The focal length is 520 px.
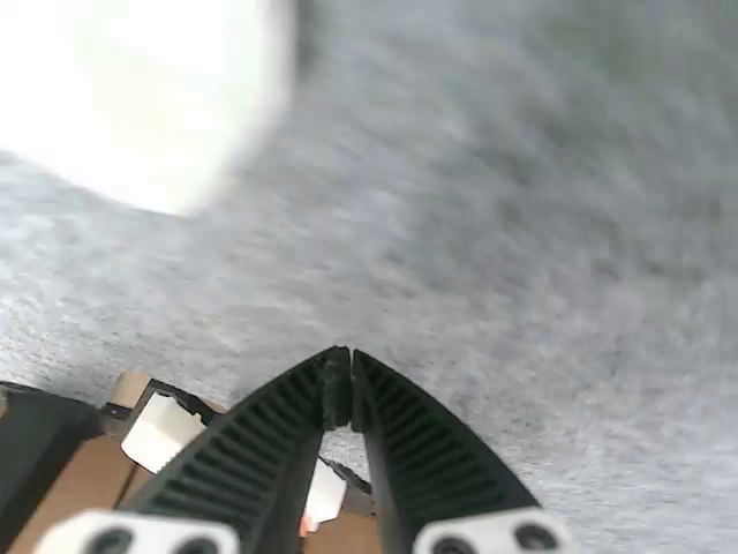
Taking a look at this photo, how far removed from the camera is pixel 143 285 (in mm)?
163

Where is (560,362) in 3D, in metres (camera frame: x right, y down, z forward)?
(0.050, 0.023, 0.134)

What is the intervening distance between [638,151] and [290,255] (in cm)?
8.0

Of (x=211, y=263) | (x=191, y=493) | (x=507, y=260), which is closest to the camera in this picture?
(x=191, y=493)

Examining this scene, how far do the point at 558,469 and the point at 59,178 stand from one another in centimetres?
17.4

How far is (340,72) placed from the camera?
0.298 feet

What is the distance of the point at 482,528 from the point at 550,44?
0.070 meters

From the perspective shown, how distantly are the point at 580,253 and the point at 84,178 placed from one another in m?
0.120

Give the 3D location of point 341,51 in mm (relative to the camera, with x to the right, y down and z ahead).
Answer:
(-4, -37, 88)

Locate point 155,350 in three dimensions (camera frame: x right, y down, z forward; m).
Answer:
(-0.078, 0.029, 0.196)

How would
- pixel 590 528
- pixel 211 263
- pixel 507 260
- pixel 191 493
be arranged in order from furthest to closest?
pixel 590 528 → pixel 211 263 → pixel 507 260 → pixel 191 493

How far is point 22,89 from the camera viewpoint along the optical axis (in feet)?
0.385

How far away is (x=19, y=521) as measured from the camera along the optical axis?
26.5cm

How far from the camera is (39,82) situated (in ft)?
0.376

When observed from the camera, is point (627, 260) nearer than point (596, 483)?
Yes

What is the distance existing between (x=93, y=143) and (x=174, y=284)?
48 millimetres

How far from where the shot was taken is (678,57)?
0.076m

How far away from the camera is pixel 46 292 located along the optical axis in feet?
0.609

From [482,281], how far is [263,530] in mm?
69

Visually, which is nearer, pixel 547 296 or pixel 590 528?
pixel 547 296

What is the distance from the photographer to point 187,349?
7.38 inches

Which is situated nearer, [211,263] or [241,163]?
[241,163]

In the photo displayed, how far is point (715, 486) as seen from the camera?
157mm
